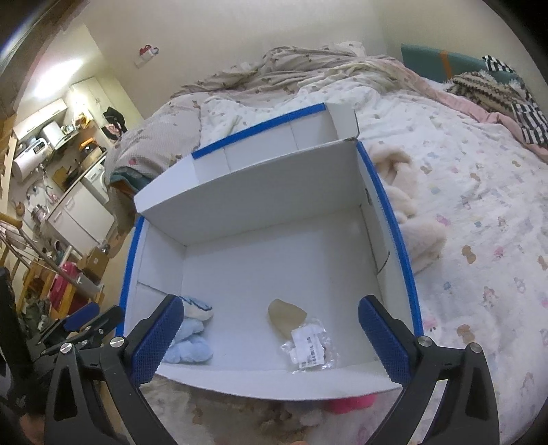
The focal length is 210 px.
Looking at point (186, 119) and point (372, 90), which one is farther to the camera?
point (186, 119)

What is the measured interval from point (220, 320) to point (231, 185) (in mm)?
193

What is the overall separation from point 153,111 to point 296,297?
1.864m

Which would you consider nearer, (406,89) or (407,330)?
(407,330)

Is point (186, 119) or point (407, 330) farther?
point (186, 119)

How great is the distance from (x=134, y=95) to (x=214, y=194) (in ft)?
6.007

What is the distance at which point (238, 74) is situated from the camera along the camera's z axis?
1085mm

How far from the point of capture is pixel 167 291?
314 millimetres

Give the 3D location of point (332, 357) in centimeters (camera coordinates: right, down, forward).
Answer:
(7.0, 13.9, 20.9)

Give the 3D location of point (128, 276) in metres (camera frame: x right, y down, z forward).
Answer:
(-0.206, 0.055, 0.247)

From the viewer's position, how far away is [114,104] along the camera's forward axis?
2.135m

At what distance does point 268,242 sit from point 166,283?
186 millimetres

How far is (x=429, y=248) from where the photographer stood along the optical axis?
206mm

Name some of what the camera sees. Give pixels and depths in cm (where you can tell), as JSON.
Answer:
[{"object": "bed", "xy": [480, 223]}, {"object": "cream plush", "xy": [407, 205], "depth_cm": 24.8}, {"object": "plastic packet", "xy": [310, 346], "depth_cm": 22.1}]

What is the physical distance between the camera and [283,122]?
0.402m

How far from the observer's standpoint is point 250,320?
272 millimetres

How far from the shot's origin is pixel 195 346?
0.246m

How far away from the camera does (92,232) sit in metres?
1.871
